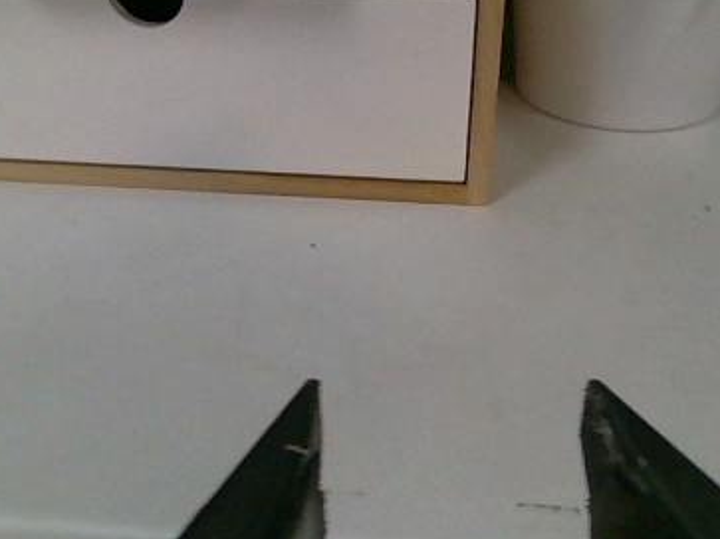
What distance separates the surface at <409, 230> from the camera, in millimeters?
approximately 409 mm
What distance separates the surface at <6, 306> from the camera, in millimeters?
approximately 361 mm
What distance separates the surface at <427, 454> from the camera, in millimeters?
approximately 287 mm
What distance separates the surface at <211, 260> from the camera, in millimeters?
approximately 388 mm
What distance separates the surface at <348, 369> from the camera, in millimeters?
approximately 326 mm
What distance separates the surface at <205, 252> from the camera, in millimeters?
approximately 395 mm
